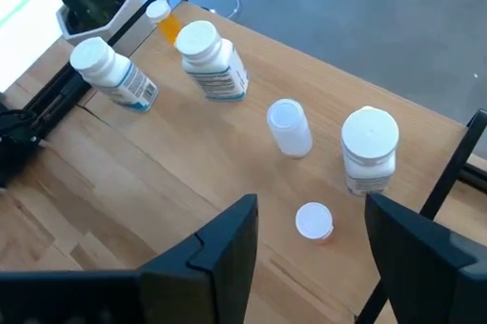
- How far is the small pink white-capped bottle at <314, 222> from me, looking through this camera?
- ~22.1 cm.
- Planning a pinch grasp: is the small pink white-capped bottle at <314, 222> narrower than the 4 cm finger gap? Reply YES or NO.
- YES.
